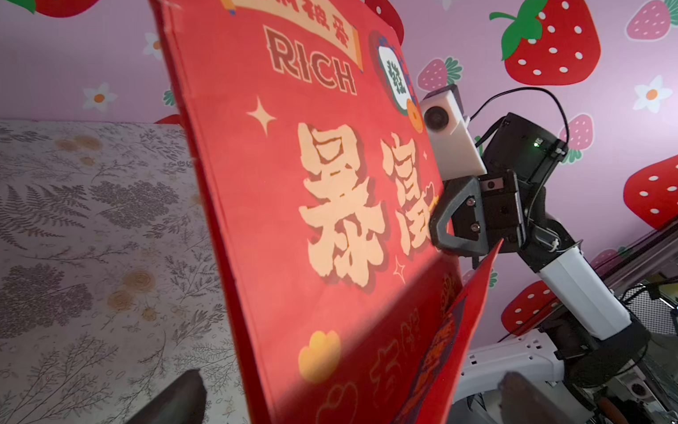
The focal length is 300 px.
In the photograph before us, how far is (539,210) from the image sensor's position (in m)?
0.283

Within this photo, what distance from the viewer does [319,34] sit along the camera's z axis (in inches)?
5.36

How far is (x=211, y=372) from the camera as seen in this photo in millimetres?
425

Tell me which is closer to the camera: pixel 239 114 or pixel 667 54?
pixel 239 114

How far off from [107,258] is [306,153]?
47.0cm

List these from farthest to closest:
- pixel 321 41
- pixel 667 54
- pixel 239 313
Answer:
pixel 667 54 → pixel 321 41 → pixel 239 313

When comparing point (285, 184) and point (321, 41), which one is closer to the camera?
point (285, 184)

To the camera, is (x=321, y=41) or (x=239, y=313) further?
(x=321, y=41)

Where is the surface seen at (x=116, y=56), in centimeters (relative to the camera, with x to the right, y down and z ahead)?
(-39.9, -26.5, 57.2)

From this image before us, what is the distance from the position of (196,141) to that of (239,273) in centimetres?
3.4

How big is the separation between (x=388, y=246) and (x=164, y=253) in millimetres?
476

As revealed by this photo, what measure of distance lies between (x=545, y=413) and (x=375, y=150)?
125 millimetres

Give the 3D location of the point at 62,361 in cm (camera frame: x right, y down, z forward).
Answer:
(-29.8, 15.1, 34.4)

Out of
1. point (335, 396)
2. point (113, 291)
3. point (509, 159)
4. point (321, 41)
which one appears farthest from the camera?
point (113, 291)

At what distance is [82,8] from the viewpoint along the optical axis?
1.586 ft

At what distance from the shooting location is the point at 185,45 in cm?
8.1

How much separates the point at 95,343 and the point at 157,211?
24.7cm

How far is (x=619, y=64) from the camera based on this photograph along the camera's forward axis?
0.518 metres

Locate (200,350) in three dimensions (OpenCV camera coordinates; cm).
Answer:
(-19.4, 18.3, 43.7)

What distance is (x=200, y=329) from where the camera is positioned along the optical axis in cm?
45.7

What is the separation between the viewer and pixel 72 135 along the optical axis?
57.4 centimetres

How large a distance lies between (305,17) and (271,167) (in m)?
0.073

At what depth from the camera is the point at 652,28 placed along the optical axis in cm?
49.1
